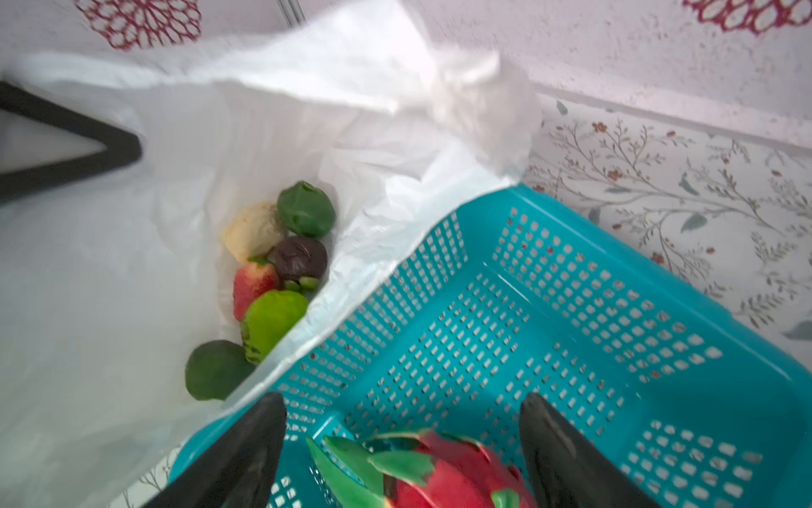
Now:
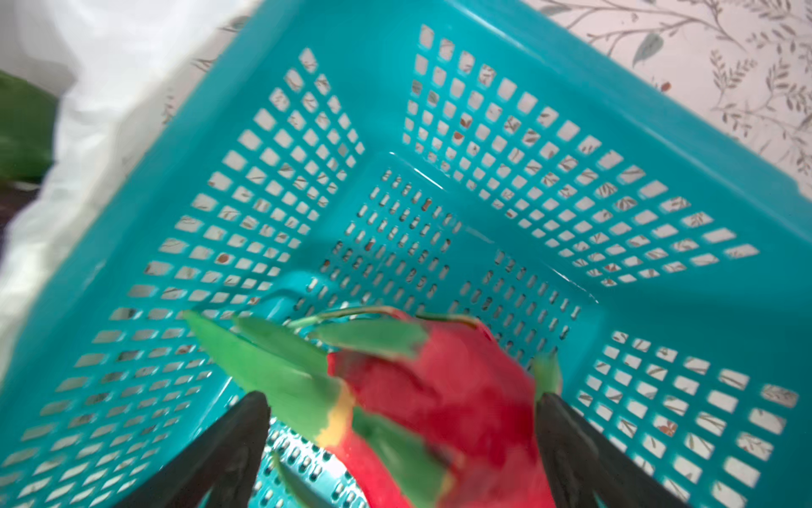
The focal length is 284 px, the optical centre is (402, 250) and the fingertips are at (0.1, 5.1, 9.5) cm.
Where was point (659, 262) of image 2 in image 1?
[671, 360]
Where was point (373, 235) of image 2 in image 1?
[466, 312]
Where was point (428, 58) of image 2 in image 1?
[514, 219]
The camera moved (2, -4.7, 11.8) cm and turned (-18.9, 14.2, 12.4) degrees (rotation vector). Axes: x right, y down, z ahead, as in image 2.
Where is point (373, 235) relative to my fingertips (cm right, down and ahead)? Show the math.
In image 1: (466, 312)
Lens distortion: small, but non-square pixels can throw off triangulation
Depth by eye ≈ 20.3 cm
Right of the camera = (x − centre x) × depth / focal length = (373 − 402) × 20.3 / 284 = -2.1 cm
Down from the camera = (y − centre y) × depth / focal length = (235 − 250) × 20.3 / 284 = -1.1 cm
From the fingertips = (right, down, depth) − fingertips = (-2.1, -1.1, 20.3) − (0.1, 5.1, 9.5) = (-2.2, -6.2, 10.8) cm
Between the fingers? no
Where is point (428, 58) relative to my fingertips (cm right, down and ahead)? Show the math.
In image 1: (514, 219)
Lens distortion: small, but non-square pixels can throw off triangulation
Depth by eye ≈ 12.9 cm
Right of the camera ≈ 1.2 cm
Down from the camera ≈ -8.1 cm
From the fingertips = (right, down, depth) − fingertips = (1.2, -8.1, 12.9) − (0.1, 5.1, 9.5) = (1.1, -13.2, 3.4) cm
Between the fingers? no
